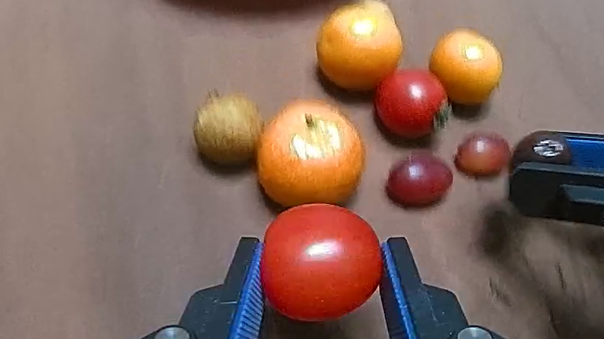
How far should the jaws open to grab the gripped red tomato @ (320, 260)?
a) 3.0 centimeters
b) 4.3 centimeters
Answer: a
